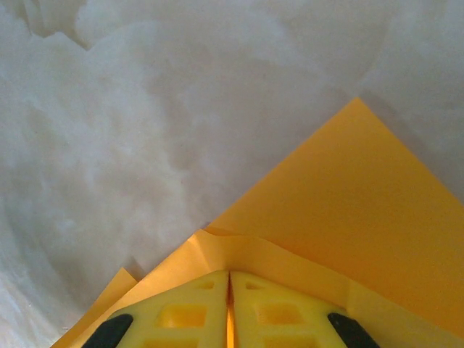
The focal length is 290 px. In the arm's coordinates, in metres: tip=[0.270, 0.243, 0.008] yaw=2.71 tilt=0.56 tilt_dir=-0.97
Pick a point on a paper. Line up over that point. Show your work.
Paper: pixel (349, 210)
Spot straight below the gripper: (234, 284)
Gap right in the picture: about 0.033 m
Gap up in the picture: about 0.031 m
Picture right, in the arm's axes = (cos(yaw), sin(yaw)) = (cos(2.71), sin(2.71)) = (-0.908, 0.418)
Picture up, in the arm's axes = (-sin(yaw), cos(yaw)) = (-0.418, -0.908)
Move = gap right * picture right + gap up * picture up = 0.033 * (-0.908, 0.418) + 0.031 * (-0.418, -0.908) = (-0.043, -0.014) m
New position = tip + move = (0.270, 0.243) + (-0.043, -0.014) = (0.227, 0.229) m
Length of the move = sqrt((-0.043)^2 + (-0.014)^2) = 0.045 m
Lined up before the move (within 0.02 m)? 0.045 >= 0.02, so no
